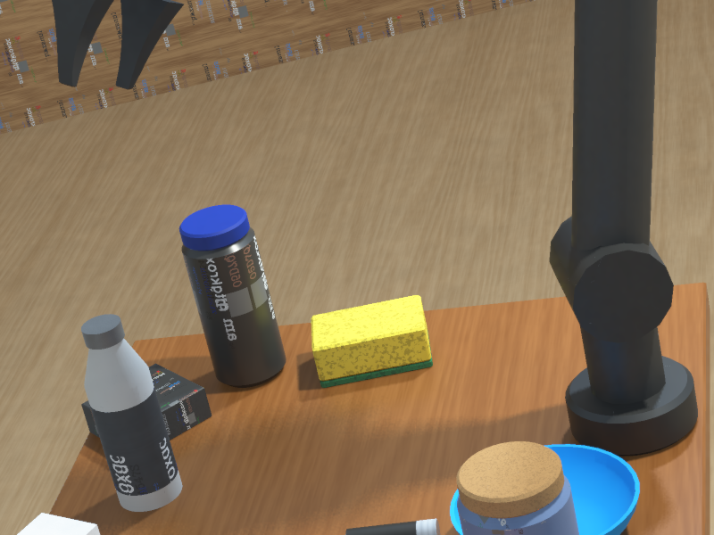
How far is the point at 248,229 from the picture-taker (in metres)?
1.615

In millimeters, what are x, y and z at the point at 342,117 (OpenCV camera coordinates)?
(-30, -310, 4109)

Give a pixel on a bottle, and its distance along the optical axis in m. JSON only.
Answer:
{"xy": [128, 418], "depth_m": 1.484}

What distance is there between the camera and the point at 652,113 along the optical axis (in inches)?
53.89

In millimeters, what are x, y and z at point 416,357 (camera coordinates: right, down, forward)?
(48, 73, 1622)

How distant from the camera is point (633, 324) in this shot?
1.409 meters

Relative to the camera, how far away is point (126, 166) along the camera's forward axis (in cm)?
411.0

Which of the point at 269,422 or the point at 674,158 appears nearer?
the point at 269,422

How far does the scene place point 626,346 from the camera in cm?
143.0

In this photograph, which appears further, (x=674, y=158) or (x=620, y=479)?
(x=674, y=158)

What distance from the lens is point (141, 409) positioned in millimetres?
1486

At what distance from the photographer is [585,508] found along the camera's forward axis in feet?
4.588

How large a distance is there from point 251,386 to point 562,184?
6.641ft

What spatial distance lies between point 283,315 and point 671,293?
200.6cm

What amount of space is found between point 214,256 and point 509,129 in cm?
233.1

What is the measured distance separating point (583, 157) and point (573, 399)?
198mm

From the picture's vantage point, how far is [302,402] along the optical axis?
1619mm

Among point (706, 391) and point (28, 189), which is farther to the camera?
point (28, 189)
